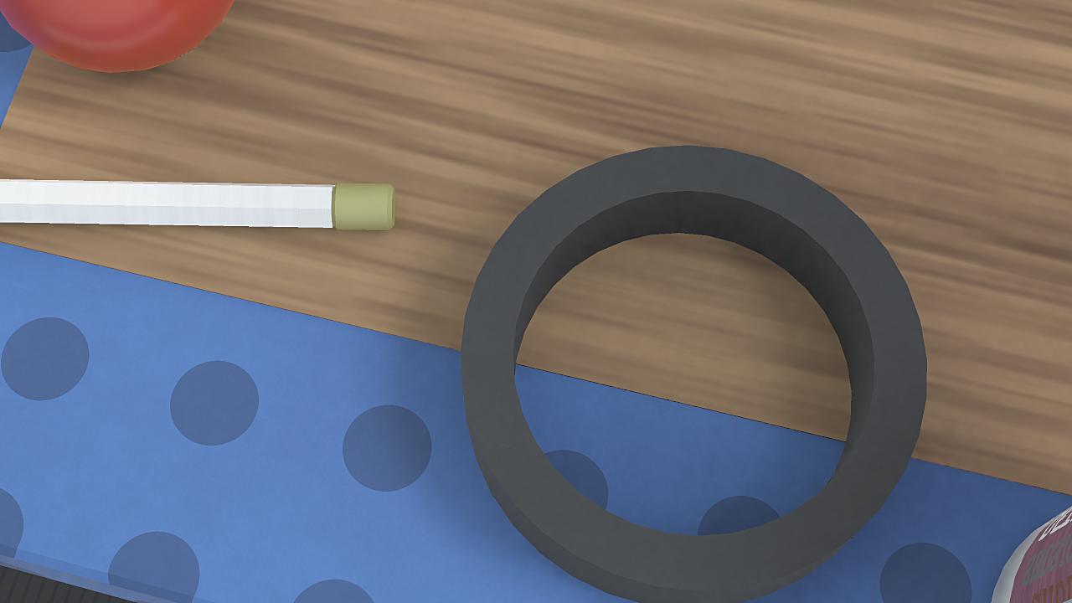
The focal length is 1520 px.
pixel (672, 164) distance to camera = 33 centimeters
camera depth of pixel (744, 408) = 34 centimeters
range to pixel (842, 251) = 33 centimeters
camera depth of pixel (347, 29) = 37 centimeters
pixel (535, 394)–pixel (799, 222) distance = 7 centimeters
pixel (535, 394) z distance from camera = 34 centimeters
